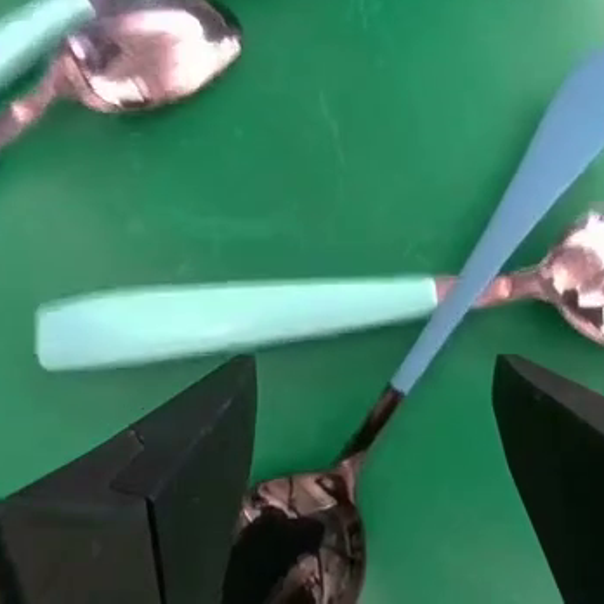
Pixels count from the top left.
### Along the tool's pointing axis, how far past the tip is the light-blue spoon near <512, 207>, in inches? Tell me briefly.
Roughly 2.1 inches ahead of the tips.

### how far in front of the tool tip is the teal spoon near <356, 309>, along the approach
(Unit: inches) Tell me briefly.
Something like 1.6 inches.

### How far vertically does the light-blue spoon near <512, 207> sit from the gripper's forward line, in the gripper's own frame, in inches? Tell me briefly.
0.9 inches up relative to the gripper axis.

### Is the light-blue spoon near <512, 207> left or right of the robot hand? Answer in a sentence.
The answer is right.

